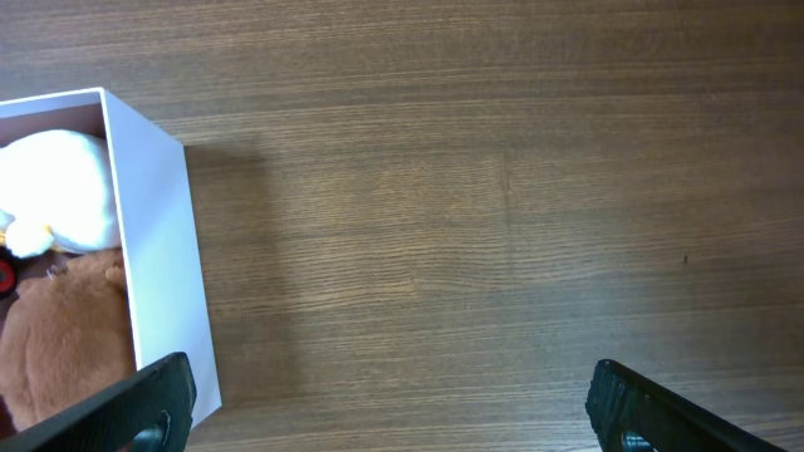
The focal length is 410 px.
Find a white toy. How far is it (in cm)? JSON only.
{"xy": [57, 190], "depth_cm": 21.9}
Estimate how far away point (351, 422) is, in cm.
28.0
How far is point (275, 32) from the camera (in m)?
0.318
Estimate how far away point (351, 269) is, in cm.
29.5
